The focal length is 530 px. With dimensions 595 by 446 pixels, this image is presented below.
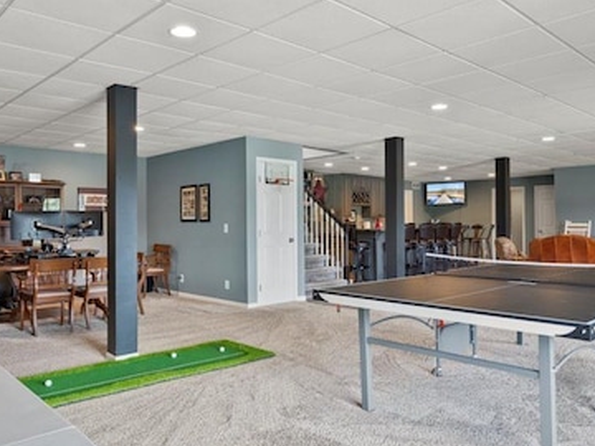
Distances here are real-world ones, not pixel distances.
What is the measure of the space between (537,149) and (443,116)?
12.4 feet

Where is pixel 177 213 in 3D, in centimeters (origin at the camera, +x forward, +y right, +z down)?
(891, -205, -15)

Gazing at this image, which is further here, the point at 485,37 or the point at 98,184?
the point at 98,184

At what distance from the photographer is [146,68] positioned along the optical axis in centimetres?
433

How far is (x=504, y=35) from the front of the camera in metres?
3.74

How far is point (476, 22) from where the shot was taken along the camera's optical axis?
3.49 meters

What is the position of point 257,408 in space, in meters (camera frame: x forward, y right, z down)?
(3.41, -0.27, 1.22)

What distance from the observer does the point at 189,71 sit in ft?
14.6

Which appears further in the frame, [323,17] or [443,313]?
[323,17]

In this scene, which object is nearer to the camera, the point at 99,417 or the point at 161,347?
the point at 99,417

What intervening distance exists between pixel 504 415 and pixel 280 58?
9.86 ft

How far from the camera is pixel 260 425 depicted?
10.3 feet

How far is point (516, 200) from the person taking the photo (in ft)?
49.2

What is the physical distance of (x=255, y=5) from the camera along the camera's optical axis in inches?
125

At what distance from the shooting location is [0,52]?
152 inches

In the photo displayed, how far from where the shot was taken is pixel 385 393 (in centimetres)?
370

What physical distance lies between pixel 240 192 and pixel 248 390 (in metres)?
4.22

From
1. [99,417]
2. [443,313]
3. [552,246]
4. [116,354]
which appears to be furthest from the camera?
[552,246]

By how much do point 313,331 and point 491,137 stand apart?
428cm

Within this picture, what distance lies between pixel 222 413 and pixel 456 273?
7.69ft

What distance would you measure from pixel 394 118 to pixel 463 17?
302 cm

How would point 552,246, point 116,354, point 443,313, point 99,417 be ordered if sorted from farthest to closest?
point 552,246 → point 116,354 → point 99,417 → point 443,313

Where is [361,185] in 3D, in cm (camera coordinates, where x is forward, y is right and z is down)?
(1500, 179, -105)
